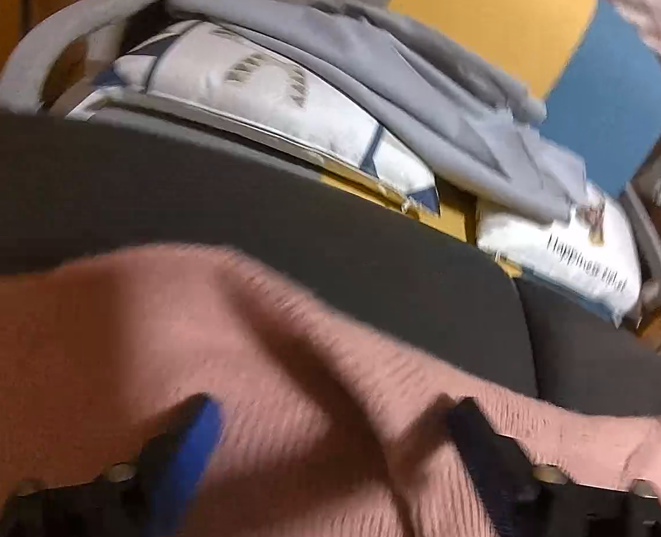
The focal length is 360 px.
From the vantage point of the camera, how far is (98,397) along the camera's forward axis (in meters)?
0.093

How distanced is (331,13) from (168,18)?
0.999ft

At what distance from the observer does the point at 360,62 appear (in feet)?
1.524

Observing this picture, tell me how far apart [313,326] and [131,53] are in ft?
1.715

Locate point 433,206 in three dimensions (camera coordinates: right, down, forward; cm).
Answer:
(14.8, -9.1, 50.0)

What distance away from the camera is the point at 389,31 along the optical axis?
52.5 centimetres

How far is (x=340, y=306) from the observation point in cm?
17.2

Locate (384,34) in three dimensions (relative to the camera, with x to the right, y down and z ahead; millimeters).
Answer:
(87, -391, 498)

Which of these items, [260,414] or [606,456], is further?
[606,456]

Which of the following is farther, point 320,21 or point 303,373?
point 320,21

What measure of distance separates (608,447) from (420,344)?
134mm

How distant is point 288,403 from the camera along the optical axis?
110 mm

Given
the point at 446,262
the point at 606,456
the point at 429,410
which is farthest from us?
the point at 446,262

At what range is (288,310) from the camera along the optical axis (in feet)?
0.380

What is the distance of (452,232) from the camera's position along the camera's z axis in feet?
1.837

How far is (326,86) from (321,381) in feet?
1.495

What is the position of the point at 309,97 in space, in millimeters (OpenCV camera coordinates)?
(-29, -232, 444)

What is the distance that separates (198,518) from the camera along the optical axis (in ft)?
0.269

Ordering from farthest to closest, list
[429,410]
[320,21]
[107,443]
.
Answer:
[320,21] > [429,410] > [107,443]

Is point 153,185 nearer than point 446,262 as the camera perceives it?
Yes

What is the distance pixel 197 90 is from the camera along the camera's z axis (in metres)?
0.415

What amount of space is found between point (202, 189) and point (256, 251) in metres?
0.048

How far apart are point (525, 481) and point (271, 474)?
74 millimetres
